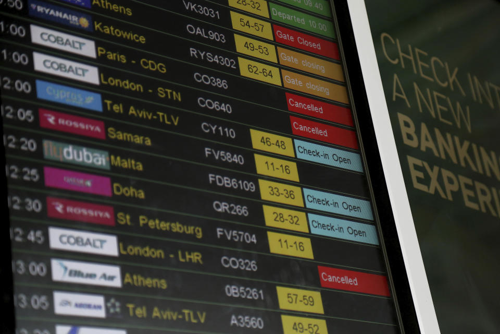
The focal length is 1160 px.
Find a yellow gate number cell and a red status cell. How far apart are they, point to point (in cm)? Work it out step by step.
Yellow gate number cell: at (299, 300), depth ≈ 175.7 cm
Red status cell: at (353, 281), depth ≈ 185.1 cm
Gap in the image plane ≈ 9.3 cm
Depth gap = 185.1 − 175.7 = 9.4 cm
Distance = √(gap in the image plane² + depth gap²) = √(9.3² + 9.4²) = 13.2 cm
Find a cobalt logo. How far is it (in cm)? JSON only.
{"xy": [83, 241], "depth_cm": 157.9}
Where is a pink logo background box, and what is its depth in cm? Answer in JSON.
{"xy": [77, 181], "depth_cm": 161.6}
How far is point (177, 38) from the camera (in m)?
1.83
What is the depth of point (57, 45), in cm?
167.5
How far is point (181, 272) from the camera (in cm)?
164.7
